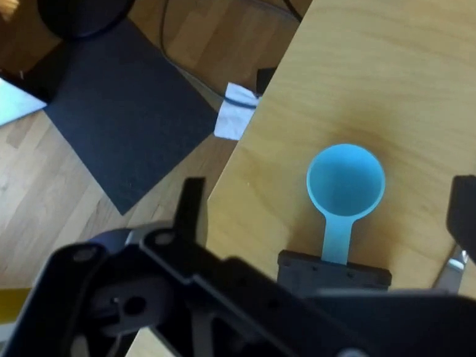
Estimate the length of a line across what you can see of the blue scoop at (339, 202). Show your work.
Physical size ≈ 5.9 cm
Edges: (306, 184), (364, 216)
Size in pixels = √((364 − 306)² + (216 − 184)²) = 66 px
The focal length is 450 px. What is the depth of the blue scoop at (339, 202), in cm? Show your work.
Depth = focal length × physical size ÷ size in pixels = 450 × 5.9 ÷ 66 = 40.2 cm
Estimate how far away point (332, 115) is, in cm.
47.0
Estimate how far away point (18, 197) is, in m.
1.397
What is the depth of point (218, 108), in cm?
131.0
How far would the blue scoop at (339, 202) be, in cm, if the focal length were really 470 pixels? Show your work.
Depth = focal length × physical size ÷ size in pixels = 470 × 5.9 ÷ 66 = 42.0 cm
